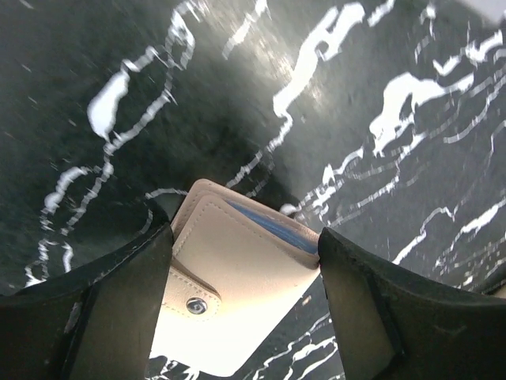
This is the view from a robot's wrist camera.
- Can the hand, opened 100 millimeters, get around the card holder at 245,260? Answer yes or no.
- yes
